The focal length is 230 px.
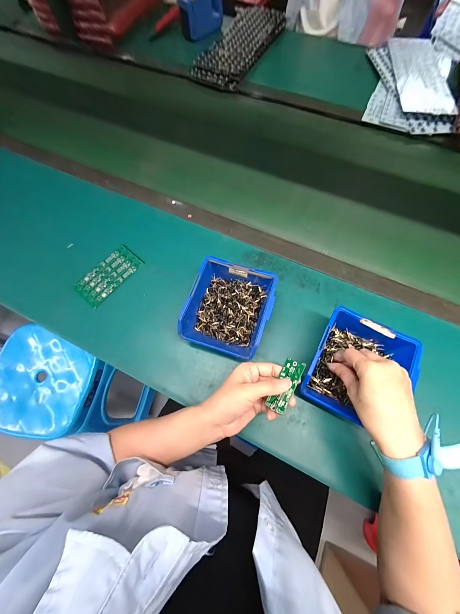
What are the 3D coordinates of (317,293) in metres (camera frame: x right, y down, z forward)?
(0.152, -0.024, 0.404)

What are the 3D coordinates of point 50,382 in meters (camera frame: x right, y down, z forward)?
(-0.489, 0.204, 0.632)

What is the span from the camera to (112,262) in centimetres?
43.8

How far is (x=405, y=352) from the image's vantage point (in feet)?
1.07

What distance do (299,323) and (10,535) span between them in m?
0.37

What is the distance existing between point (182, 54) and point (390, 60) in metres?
0.66

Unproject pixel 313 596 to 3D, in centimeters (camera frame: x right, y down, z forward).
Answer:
(6.9, 24.0, 19.3)

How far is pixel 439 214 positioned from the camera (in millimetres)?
445

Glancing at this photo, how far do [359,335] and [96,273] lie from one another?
465mm

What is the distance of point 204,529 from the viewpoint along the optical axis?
19.9 centimetres

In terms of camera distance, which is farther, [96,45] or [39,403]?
[96,45]

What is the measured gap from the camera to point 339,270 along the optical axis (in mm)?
423

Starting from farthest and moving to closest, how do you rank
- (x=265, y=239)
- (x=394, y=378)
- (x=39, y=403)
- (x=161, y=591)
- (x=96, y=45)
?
(x=96, y=45)
(x=39, y=403)
(x=265, y=239)
(x=394, y=378)
(x=161, y=591)

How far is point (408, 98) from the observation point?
564 mm

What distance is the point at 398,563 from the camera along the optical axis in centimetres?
23.8

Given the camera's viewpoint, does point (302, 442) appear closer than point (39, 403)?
Yes

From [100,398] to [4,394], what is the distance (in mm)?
235

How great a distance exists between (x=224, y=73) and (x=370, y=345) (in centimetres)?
77.8

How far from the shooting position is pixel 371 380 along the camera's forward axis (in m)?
0.24

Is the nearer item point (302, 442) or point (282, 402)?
point (282, 402)

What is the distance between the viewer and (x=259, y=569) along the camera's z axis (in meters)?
0.18

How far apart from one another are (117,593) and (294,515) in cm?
49.7

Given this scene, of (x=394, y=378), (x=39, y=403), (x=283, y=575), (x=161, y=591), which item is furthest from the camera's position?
(x=39, y=403)
